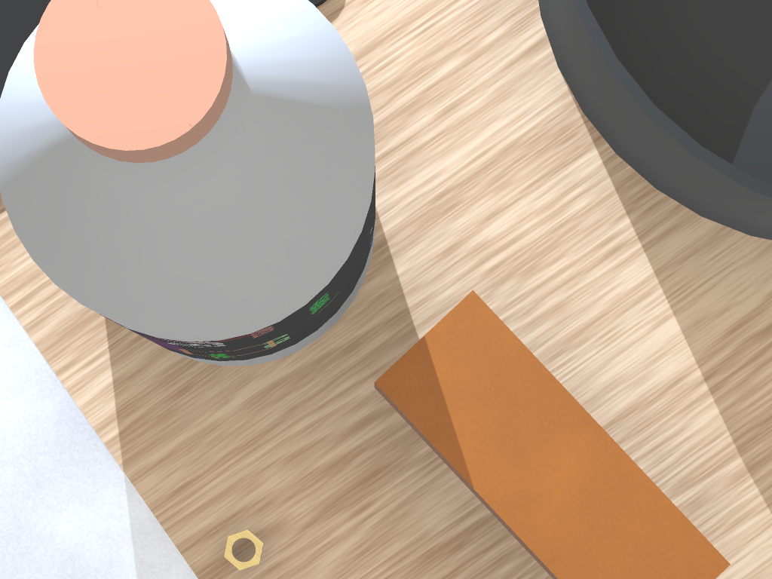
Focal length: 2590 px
Report the depth value at the nut at pixel [234, 559]. (Unit: inches) Tell me briefly.
Roughly 27.2 inches.
Pick the farther one: the block at pixel [539, 456] or the bottle at pixel [194, 170]. Answer in a sentence.
That's the block.
Is point [45, 93] farther from the camera than point [592, 501], or is it the other way around? Answer in a sentence.
That's point [592, 501].
So how far away from us is point [376, 560] in this picture (inches)? Tell me briefly.
Maybe 27.4 inches.
